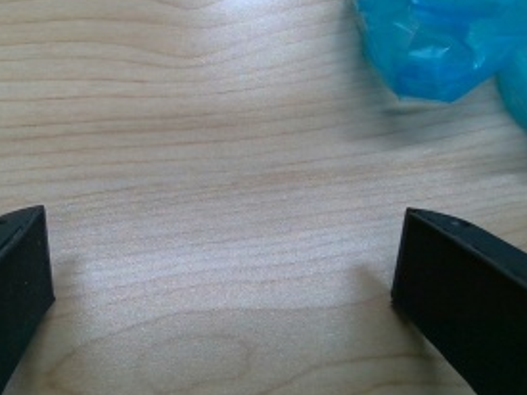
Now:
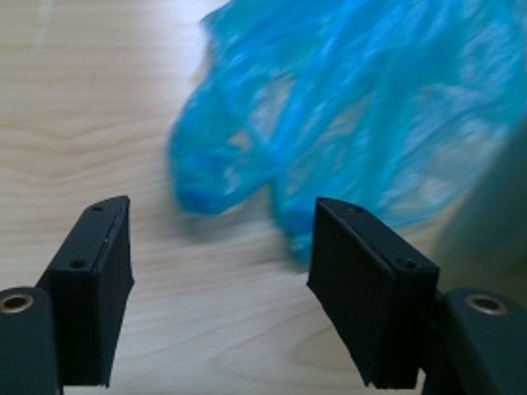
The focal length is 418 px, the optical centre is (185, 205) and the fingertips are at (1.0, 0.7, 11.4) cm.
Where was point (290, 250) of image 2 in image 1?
out of view
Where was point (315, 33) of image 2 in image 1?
out of view
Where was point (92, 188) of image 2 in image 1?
[243, 72]
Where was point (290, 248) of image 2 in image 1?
out of view
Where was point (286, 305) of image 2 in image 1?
out of view
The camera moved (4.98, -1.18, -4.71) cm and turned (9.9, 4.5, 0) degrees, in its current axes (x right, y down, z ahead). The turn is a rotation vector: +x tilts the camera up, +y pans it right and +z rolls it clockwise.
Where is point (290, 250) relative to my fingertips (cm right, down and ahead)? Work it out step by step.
In image 1: out of view, so can't triangulate
Estimated depth ≈ 17.4 cm
Right of the camera = (x − centre x) × depth ÷ focal length = (290 − 185) × 17.4 ÷ 418 = 4.4 cm
Down from the camera = (y − centre y) × depth ÷ focal length = (250 − 205) × 17.4 ÷ 418 = 1.9 cm
From the fingertips = (right, down, depth) − fingertips = (4.4, 1.9, 17.4) − (1.0, 0.7, 11.4) = (3.4, 1.2, 6.0) cm
Between the fingers? no
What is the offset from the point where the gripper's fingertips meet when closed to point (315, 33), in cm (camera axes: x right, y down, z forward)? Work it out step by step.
In image 1: out of view, so can't triangulate
Estimated depth ≈ 26.8 cm
Right of the camera = (x − centre x) × depth ÷ focal length = (315 − 185) × 26.8 ÷ 418 = 8.3 cm
Down from the camera = (y − centre y) × depth ÷ focal length = (33 − 205) × 26.8 ÷ 418 = -11.0 cm
From the fingertips = (right, down, depth) − fingertips = (8.3, -11.0, 26.8) − (1.0, 0.7, 11.4) = (7.3, -11.7, 15.4) cm
Between the fingers? no
